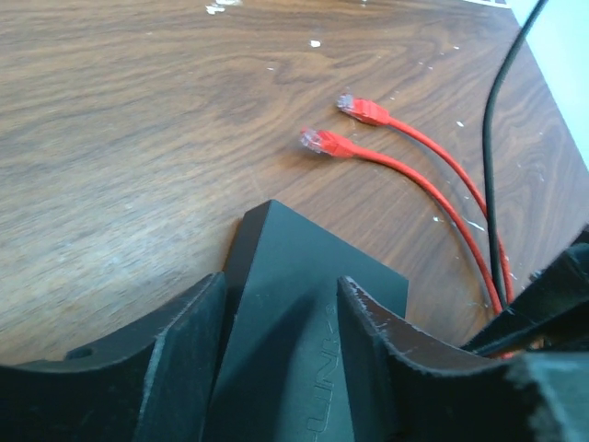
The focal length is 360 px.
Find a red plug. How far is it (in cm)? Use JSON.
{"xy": [364, 110], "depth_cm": 25.4}
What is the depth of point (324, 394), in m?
0.145
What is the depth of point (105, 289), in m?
0.136
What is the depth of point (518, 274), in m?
0.345
